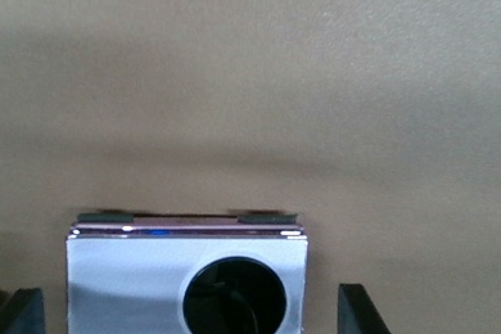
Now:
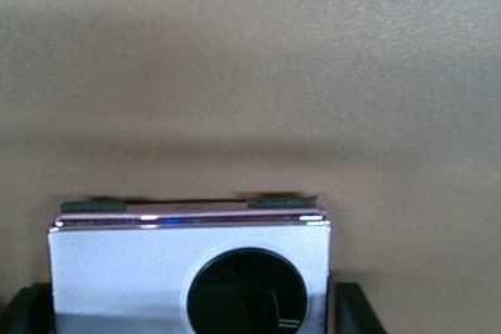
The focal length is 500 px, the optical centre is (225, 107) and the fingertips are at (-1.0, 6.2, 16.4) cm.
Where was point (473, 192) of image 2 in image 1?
[430, 215]
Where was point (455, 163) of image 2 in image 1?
[415, 190]
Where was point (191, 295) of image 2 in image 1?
[187, 296]
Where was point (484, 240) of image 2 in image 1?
[440, 257]
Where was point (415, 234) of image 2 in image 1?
[380, 249]
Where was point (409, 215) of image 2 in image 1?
[375, 233]
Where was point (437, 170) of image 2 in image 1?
[400, 195]
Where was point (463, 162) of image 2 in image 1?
[422, 189]
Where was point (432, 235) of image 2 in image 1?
[395, 251]
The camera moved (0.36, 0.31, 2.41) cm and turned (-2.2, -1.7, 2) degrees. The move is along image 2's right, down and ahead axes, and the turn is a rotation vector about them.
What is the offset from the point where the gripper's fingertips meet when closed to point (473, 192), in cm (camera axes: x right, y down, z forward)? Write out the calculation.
In image 1: (430, 215)
Lens distortion: small
Without the rotation = (430, 215) rotated by (2.2, 1.7, -2) degrees = (449, 189)
Parallax in x = 449 − 473 = -24 px
Pixels from centre = 449 − 225 = 224 px
Depth = (focal length × move right − pixels from centre × move ahead) / parallax = (500 × 0.36 − 224 × 2.41) / (-24) = (180 − 539.84) / (-24) = -359.84 / (-24) = 15.0 cm
Right of the camera = (x − centre x) × depth / focal length = (473 − 225) × 15.0 / 500 = 7.4 cm
Down from the camera = (y − centre y) × depth / focal length = (192 − 107) × 15.0 / 500 = 2.5 cm
Offset = (right, down, depth) − fingertips = (7.4, 2.5, 15.0) − (-1.0, 6.2, 16.4) = (8.4, -3.7, -1.4) cm
Between the fingers? no
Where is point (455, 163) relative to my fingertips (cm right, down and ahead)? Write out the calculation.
In image 1: (415, 190)
Lens distortion: small
Without the rotation = (415, 190) rotated by (2.2, 1.7, -2) degrees = (434, 164)
Parallax in x = 434 − 455 = -21 px
Pixels from centre = 434 − 225 = 209 px
Depth = (focal length × move right − pixels from centre × move ahead) / parallax = (500 × 0.36 − 209 × 2.41) / (-21) = (180 − 503.69) / (-21) = -323.69 / (-21) = 15.4 cm
Right of the camera = (x − centre x) × depth / focal length = (455 − 225) × 15.4 / 500 = 7.1 cm
Down from the camera = (y − centre y) × depth / focal length = (163 − 107) × 15.4 / 500 = 1.7 cm
Offset = (right, down, depth) − fingertips = (7.1, 1.7, 15.4) − (-1.0, 6.2, 16.4) = (8.1, -4.5, -1.0) cm
Between the fingers? no
